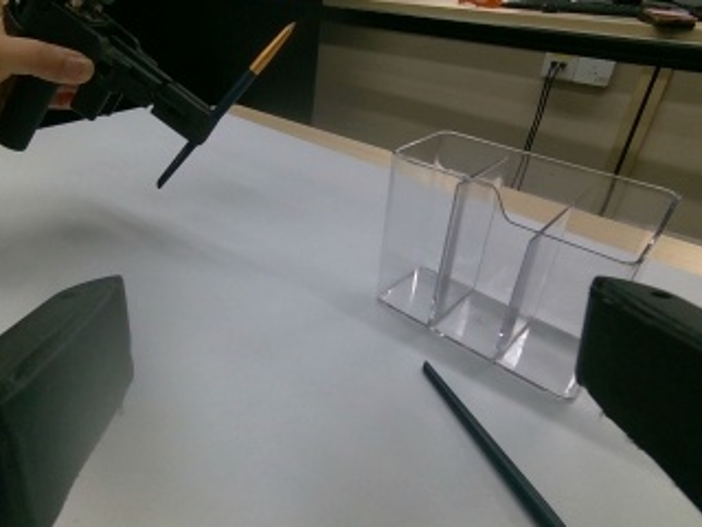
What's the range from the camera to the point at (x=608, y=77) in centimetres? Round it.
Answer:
around 132 cm
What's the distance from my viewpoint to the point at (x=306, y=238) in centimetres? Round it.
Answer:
around 38 cm
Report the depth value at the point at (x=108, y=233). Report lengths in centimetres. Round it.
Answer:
around 36 cm
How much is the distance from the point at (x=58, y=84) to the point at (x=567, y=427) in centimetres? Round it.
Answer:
around 36 cm
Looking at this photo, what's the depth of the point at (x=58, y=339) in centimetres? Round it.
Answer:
around 6 cm
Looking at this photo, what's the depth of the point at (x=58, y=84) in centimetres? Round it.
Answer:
around 30 cm
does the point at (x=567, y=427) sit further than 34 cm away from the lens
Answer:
no
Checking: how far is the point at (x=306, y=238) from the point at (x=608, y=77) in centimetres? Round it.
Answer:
around 128 cm
